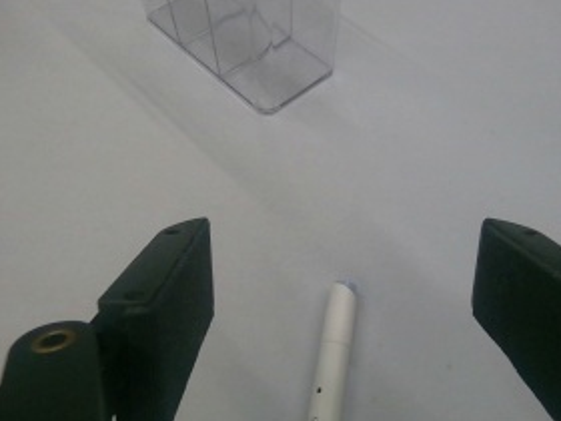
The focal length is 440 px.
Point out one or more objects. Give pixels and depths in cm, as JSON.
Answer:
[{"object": "pen", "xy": [329, 375], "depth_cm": 16.8}]

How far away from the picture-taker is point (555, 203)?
222 millimetres

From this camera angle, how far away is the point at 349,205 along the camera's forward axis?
0.727 ft

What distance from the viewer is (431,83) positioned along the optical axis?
26.9 centimetres

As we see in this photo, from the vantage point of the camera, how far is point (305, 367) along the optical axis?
17.9cm

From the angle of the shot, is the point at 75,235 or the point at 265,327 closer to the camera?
the point at 265,327

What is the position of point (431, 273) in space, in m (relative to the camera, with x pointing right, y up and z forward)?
(0.071, -0.030, 0.201)

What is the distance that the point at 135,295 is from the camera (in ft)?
0.231

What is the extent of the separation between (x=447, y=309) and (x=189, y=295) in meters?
0.145

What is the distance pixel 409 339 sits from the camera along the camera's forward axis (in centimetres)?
18.5

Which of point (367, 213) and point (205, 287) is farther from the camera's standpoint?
point (367, 213)

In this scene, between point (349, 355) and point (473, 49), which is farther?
point (473, 49)

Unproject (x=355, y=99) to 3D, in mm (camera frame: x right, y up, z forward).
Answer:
(45, 67, 262)

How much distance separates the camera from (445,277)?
0.657 feet

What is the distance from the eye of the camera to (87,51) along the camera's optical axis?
28.5cm

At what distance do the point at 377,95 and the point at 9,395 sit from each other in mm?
247

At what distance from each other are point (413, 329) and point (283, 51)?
181mm

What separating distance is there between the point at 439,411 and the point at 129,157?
0.638ft
